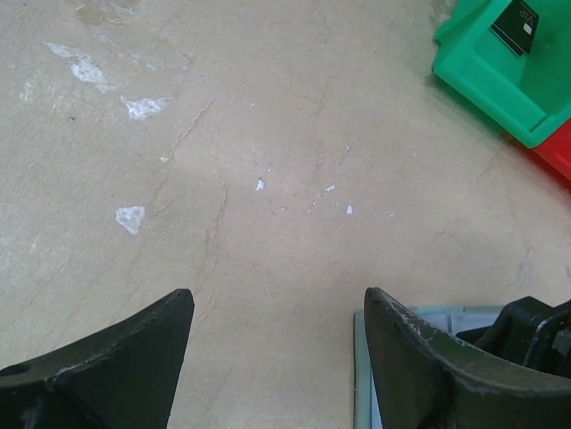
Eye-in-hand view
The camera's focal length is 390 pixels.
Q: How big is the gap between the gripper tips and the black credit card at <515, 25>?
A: 0.402m
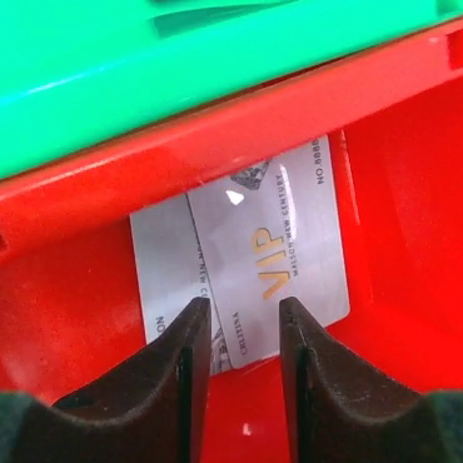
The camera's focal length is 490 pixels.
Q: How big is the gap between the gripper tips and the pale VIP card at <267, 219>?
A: 0.036m
